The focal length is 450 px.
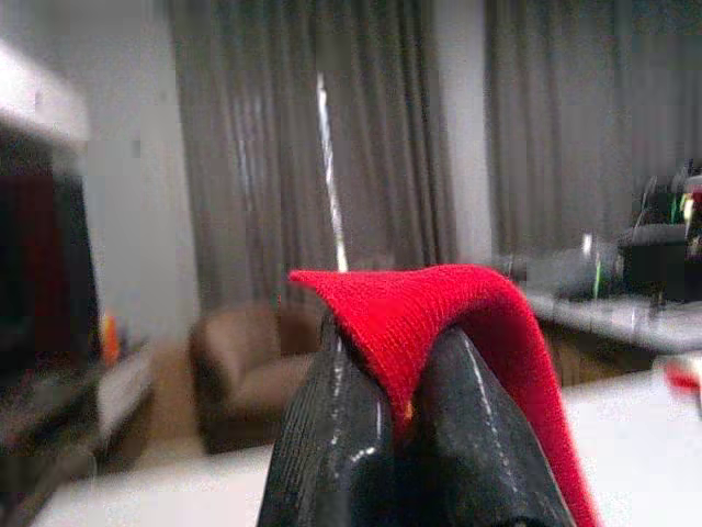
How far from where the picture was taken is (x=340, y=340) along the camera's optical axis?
0.070m

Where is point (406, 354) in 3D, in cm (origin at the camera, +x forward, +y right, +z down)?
(6.6, 0.8, 1.4)

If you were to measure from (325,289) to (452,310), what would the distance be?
0.022 meters

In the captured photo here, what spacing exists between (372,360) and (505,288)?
0.038 metres

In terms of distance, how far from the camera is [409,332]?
0.223ft

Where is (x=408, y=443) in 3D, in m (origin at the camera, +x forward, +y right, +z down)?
(0.065, 0.008, 0.026)

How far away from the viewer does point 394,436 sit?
0.063 m

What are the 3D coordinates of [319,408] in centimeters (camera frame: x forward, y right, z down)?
(5.9, -0.5, 1.9)

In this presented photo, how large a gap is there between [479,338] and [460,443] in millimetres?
39

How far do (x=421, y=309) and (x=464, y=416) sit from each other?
0.018 meters

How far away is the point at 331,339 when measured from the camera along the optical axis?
69 millimetres

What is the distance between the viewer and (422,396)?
0.215 feet

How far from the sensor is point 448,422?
6.0 centimetres

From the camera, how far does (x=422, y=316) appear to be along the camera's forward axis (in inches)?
2.76

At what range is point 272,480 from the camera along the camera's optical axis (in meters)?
0.057

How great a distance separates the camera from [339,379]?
0.203 feet

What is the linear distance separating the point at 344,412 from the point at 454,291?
0.031 meters
